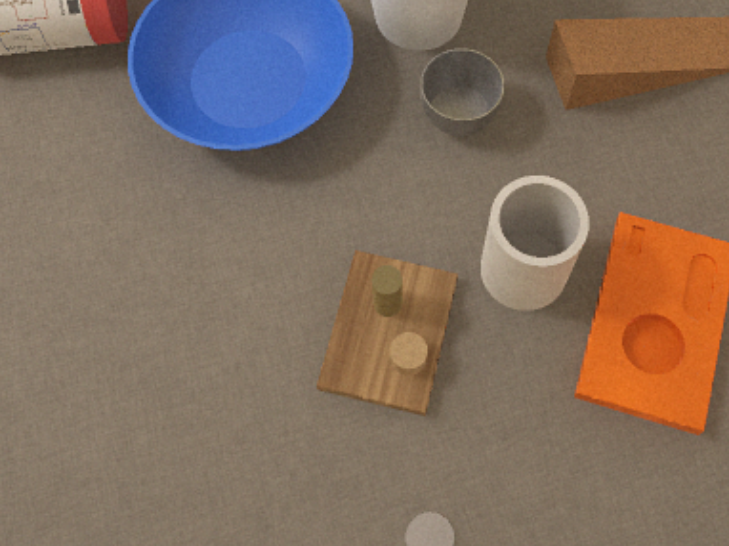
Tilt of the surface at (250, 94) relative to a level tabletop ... 0 degrees
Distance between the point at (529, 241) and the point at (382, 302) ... 10.0cm
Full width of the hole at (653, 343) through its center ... 3.5cm
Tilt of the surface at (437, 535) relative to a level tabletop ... 0 degrees
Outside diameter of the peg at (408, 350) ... 2.0cm
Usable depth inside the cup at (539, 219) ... 6.5cm
